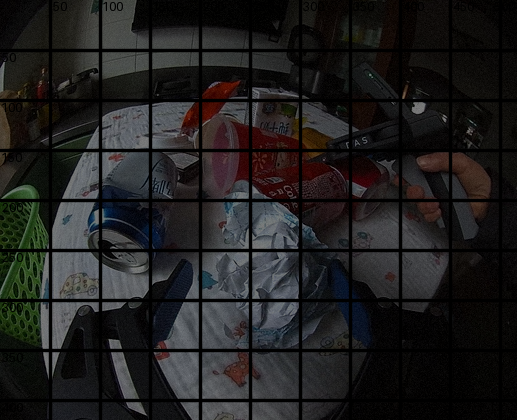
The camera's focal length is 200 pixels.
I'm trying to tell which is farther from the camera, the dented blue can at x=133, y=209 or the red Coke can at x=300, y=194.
red Coke can
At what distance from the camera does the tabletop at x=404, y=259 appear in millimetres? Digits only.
191
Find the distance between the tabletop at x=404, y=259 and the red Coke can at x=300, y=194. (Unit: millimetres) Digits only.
168
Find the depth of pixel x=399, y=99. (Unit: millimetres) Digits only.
132
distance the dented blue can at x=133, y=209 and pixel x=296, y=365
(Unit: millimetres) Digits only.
158
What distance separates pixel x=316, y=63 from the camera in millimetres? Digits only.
1035
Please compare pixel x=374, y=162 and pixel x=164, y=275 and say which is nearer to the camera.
pixel x=164, y=275
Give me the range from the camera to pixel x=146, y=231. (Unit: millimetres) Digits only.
120
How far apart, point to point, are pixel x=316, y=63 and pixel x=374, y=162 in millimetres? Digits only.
1270
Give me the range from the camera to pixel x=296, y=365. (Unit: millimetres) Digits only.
105
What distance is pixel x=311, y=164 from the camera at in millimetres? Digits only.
183
